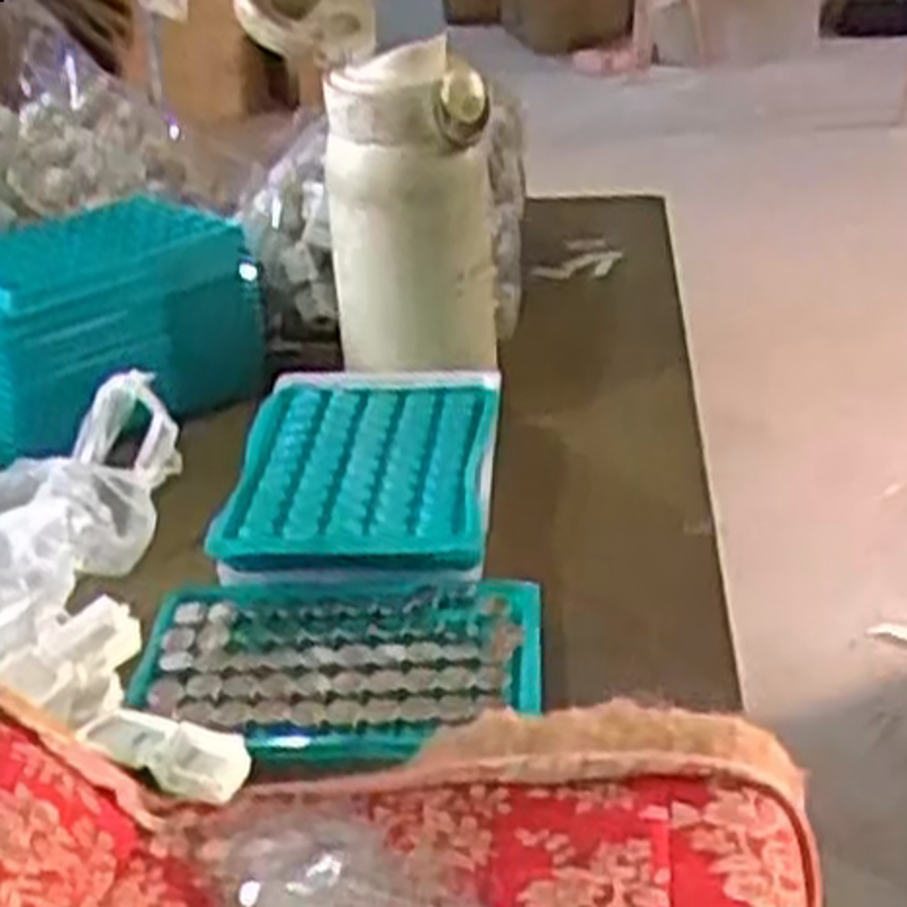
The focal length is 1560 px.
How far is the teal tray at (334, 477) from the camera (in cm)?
60.4
